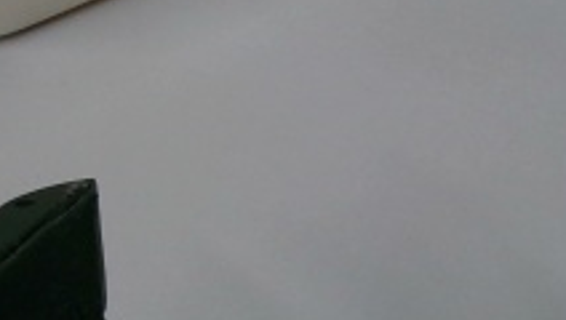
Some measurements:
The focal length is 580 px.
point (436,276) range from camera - 18.2 cm
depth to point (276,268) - 19.7 cm
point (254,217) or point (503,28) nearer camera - Point (254,217)
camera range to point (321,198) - 21.8 cm
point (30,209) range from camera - 8.4 cm
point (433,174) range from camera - 21.6 cm
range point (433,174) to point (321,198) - 4.3 cm
